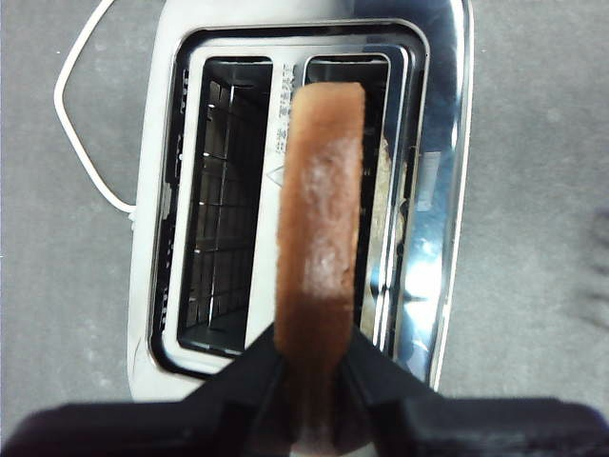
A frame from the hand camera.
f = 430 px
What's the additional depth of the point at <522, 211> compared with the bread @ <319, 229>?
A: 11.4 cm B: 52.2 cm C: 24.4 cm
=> C
